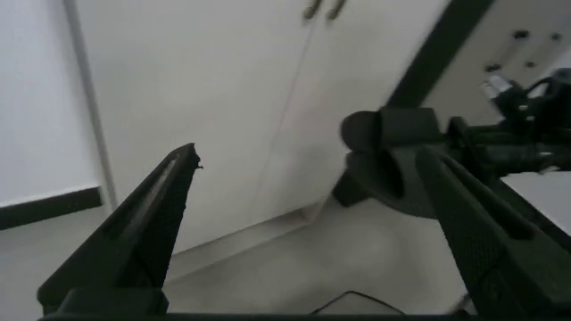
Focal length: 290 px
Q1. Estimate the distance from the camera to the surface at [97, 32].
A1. 7.2 inches.

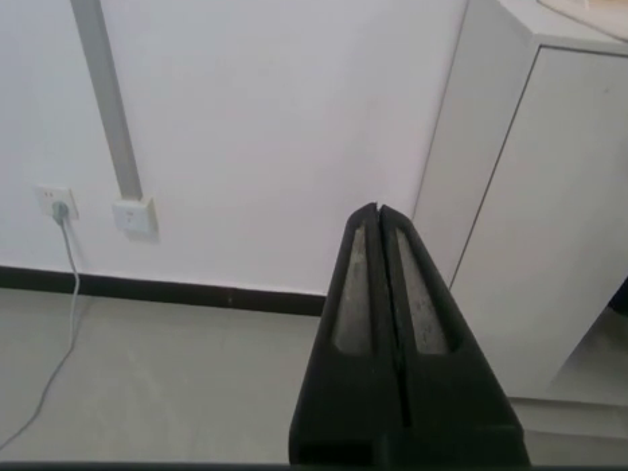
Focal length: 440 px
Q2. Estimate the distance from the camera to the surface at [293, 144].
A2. 27.5 inches.

